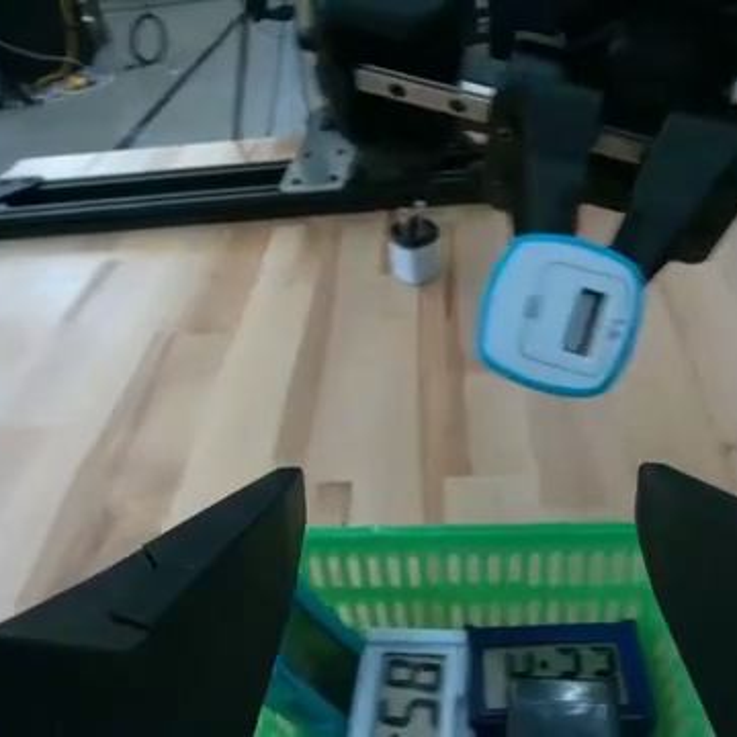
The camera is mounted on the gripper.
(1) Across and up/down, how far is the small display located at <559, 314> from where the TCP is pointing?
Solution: Needs 1.7 centimetres to the right and 2.4 centimetres up to point at the small display located at <559, 314>.
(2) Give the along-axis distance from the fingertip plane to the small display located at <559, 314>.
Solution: About 2.2 centimetres along the axis.
